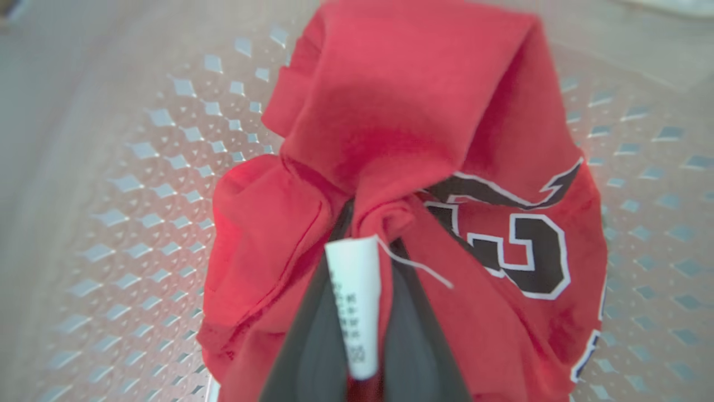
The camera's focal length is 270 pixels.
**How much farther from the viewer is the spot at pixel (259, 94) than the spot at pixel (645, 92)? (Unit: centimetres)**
3.8cm

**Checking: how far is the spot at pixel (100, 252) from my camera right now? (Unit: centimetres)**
9.0cm

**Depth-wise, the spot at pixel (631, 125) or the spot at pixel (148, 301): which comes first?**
the spot at pixel (631, 125)

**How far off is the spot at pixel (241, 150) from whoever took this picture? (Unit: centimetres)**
13.6cm

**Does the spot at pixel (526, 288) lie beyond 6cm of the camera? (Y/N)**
Y

